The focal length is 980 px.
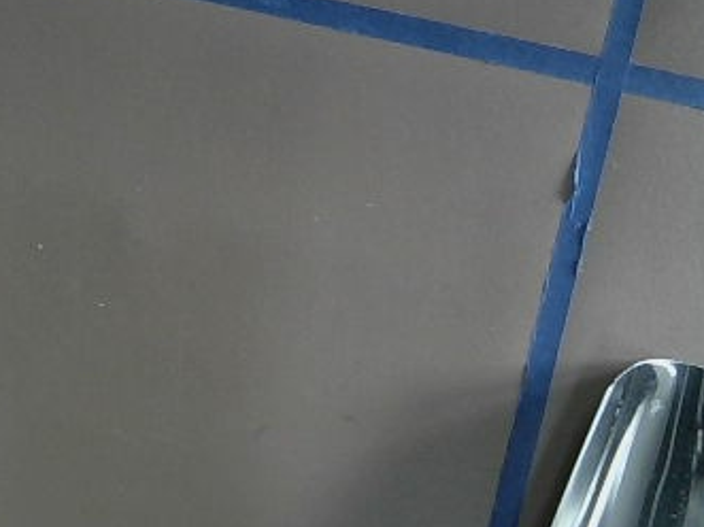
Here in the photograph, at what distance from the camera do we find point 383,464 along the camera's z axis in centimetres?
34.9

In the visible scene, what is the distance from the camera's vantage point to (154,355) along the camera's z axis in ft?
1.144

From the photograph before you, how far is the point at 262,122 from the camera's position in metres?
0.347

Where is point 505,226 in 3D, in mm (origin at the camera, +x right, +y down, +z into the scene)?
(54, -13, 348)

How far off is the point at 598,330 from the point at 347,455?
0.325 feet

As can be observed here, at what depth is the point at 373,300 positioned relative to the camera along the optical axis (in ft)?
1.143

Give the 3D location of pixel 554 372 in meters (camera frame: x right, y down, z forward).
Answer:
(0.071, 0.039, 0.349)

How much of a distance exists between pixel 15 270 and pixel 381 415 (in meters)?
0.141

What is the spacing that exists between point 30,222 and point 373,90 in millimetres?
130

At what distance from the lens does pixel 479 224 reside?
348mm

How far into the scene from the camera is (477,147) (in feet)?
1.140

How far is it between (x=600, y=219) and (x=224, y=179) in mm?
133

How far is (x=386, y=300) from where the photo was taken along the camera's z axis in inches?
13.72

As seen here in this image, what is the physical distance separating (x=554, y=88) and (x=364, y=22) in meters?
0.070

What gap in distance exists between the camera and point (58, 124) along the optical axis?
0.347 metres

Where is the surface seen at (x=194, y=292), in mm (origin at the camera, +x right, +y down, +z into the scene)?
(-56, 10, 348)

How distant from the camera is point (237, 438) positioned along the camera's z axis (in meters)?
0.349

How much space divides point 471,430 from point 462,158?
9.6 cm
